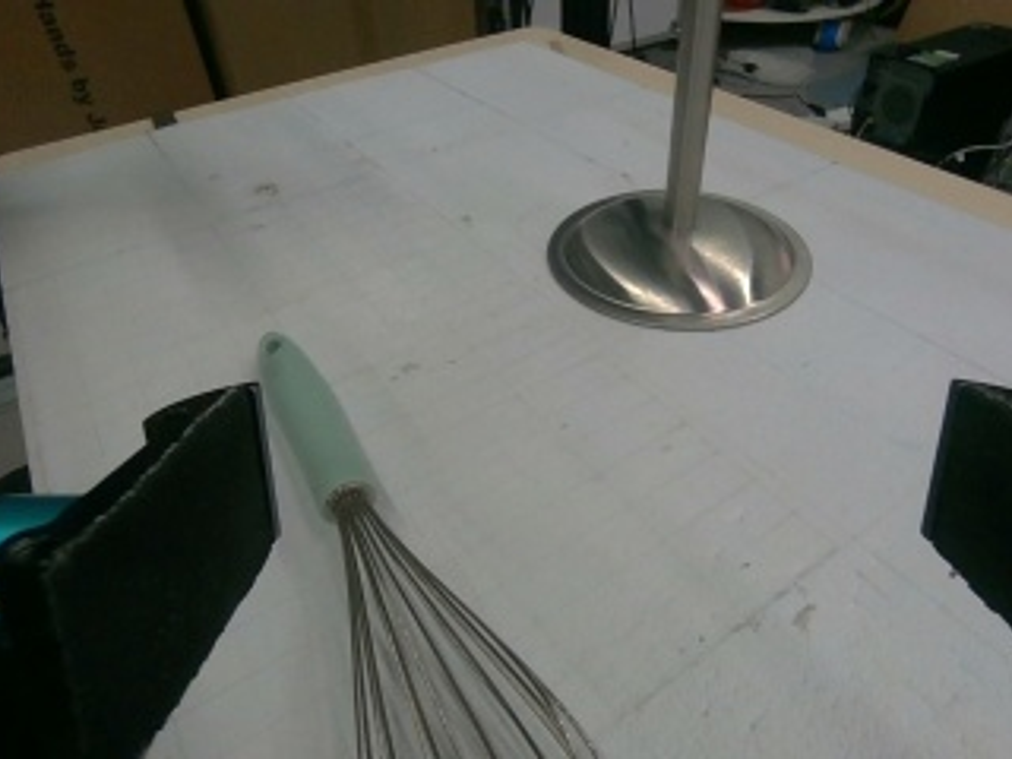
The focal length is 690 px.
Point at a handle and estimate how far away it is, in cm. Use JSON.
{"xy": [308, 412], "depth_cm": 27.8}
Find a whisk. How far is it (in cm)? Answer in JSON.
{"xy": [453, 700], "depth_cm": 21.1}
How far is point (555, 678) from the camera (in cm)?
21.4
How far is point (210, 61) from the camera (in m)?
1.779
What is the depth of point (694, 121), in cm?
34.3
